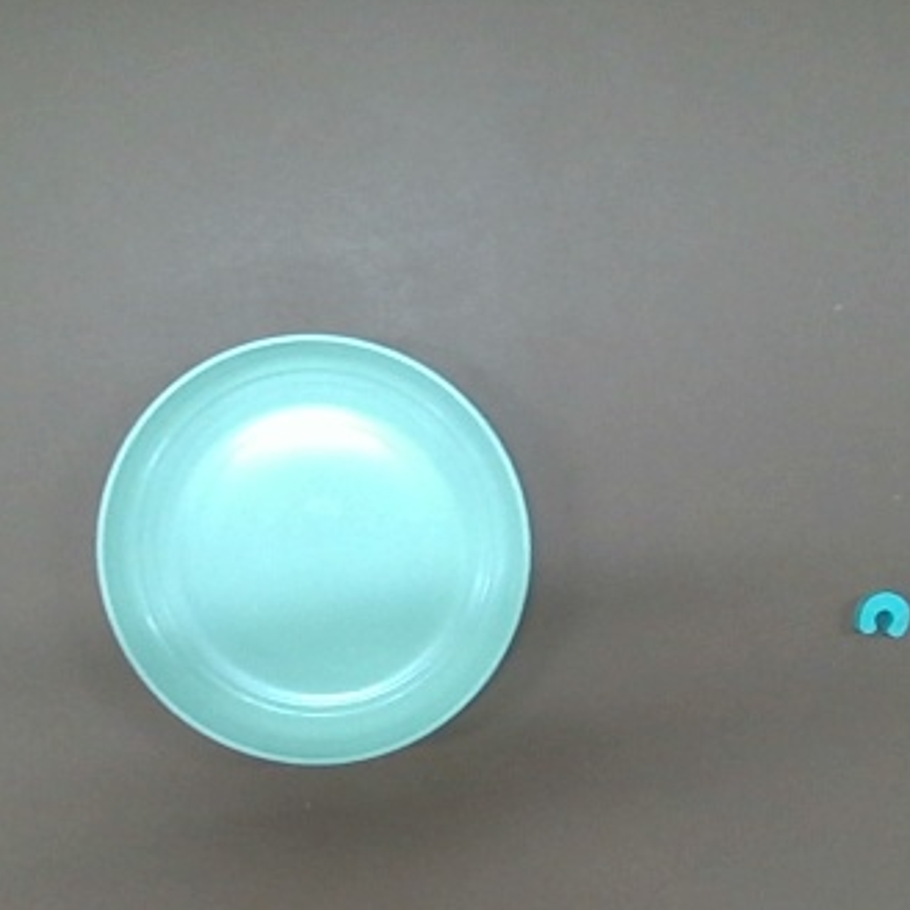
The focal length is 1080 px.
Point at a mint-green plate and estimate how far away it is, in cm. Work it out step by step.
Location: (313, 532)
Edges: (98, 549), (529, 549)
Span in pixels = 529 - 98 = 431 px
Actual span ≈ 19.6 cm
Depth = focal length × actual span / span in pixels = 1080 × 19.6 / 431 = 49.1 cm
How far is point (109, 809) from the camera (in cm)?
53.4
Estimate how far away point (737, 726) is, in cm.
53.1
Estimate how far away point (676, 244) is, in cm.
49.0
